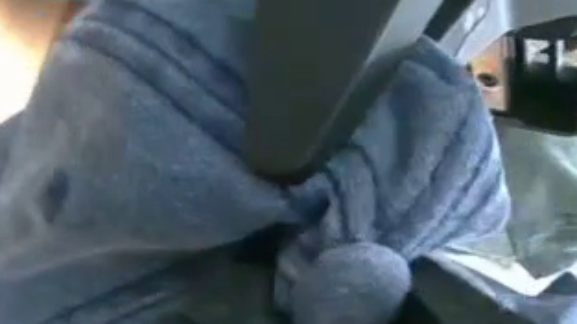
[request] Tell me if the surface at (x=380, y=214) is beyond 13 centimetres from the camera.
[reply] no
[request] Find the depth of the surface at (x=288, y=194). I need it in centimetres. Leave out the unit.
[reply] 9.1
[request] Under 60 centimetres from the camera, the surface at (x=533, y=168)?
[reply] yes
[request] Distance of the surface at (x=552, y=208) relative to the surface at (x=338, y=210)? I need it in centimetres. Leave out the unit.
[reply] 36.1
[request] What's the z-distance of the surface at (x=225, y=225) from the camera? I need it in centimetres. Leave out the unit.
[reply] 9.1
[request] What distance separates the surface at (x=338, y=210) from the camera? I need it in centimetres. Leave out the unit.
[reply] 9.1
